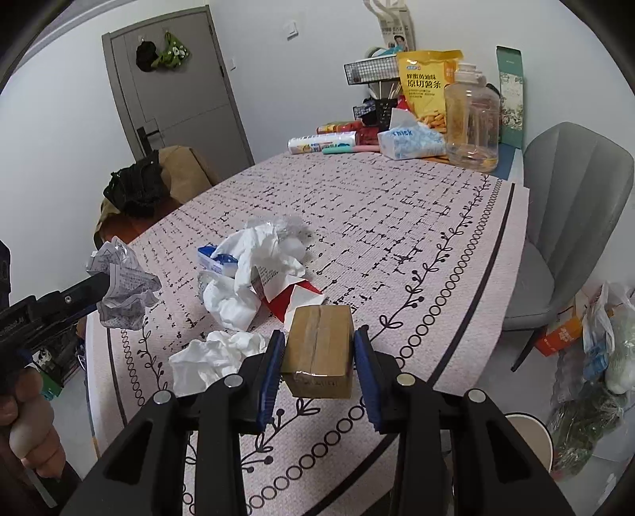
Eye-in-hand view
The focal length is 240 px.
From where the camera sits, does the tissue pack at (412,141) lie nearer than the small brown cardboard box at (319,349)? no
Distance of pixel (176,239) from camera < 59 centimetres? yes
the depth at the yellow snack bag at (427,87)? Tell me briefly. The camera is 46.6 centimetres from the yellow snack bag at (427,87).
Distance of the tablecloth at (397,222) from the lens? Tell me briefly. Around 29.5 centimetres.
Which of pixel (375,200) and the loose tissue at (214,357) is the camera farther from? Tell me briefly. My answer is pixel (375,200).
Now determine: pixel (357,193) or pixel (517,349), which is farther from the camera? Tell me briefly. Pixel (517,349), by depth.
